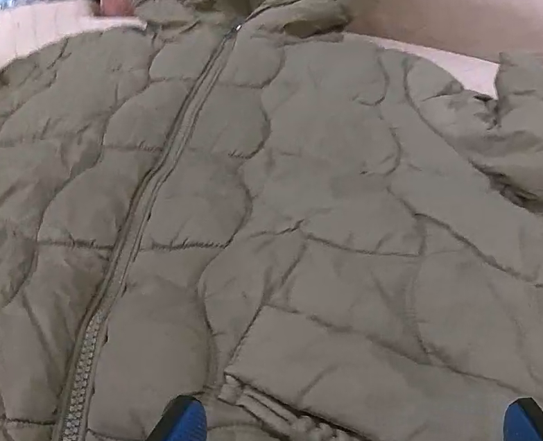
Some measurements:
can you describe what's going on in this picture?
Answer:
a puffy olive-grey garment with wavy quilted stitching is spread out and fills most of the view. one of its sleeves is folded across the front, and the tips of a gripper poke in at the bottom edge.
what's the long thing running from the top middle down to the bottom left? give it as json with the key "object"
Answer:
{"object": "zipper"}
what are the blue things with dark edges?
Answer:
the gripper's fingertips
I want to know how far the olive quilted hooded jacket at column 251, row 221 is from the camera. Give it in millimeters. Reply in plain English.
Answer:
Depth: 224 millimetres.
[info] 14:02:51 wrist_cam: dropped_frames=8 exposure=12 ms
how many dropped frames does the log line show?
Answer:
the log line shows 8 dropped frames.
